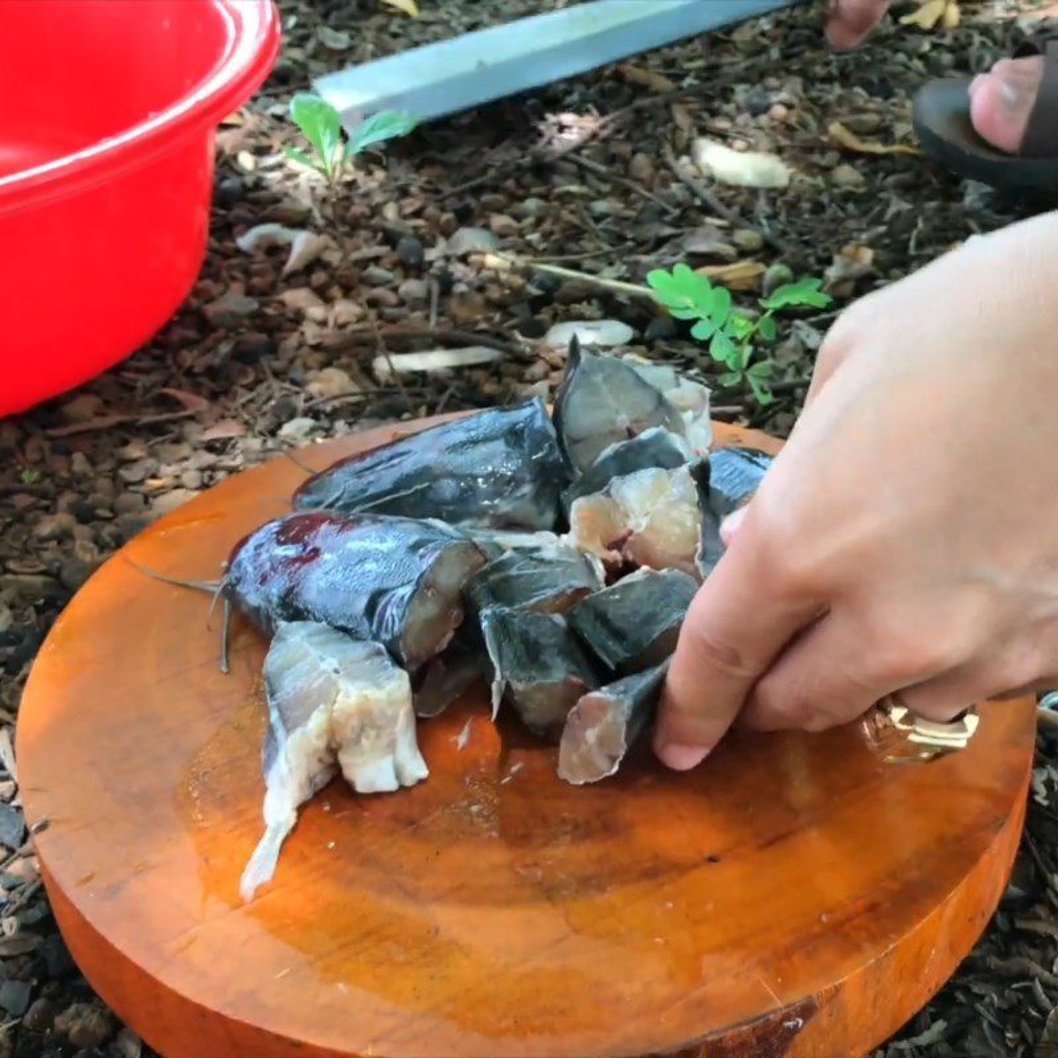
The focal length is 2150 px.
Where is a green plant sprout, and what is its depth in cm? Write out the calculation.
Location: (732, 322)
Edges: (647, 282), (774, 339)
Apparent size = sqrt((774 - 647)^2 + (339 - 282)^2) = 139 px
Real size ≈ 5.1 cm
Depth = focal length * real size / apparent size = 2150 * 5.1 / 139 = 78.9 cm
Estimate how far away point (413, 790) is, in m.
0.607
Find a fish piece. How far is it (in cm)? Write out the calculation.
Location: (455, 474)
Edges: (294, 495), (564, 460)
Apparent size = sqrt((564 - 294)^2 + (495 - 460)^2) = 272 px
Real size ≈ 8.3 cm
Depth = focal length * real size / apparent size = 2150 * 8.3 / 272 = 65.6 cm
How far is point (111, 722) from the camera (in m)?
0.626
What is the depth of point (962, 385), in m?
0.509
